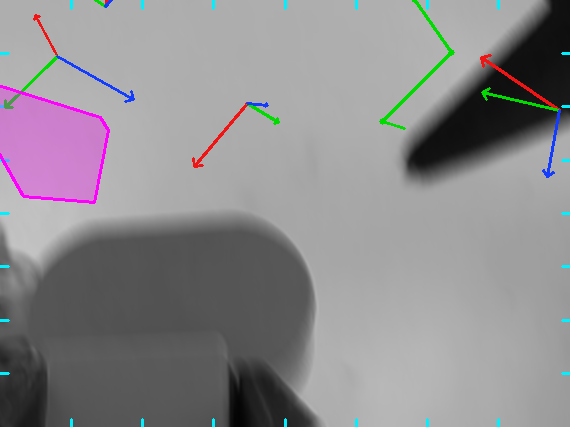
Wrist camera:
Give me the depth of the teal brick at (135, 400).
4.8 inches
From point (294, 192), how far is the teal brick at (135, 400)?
14.6 inches
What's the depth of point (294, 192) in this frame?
19.3 inches
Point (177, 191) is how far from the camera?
18.0 inches
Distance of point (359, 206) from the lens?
19.9 inches
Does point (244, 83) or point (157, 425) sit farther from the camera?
point (244, 83)
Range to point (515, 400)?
19.2 inches
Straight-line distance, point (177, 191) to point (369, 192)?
5.1 inches
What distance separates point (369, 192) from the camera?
20.2 inches
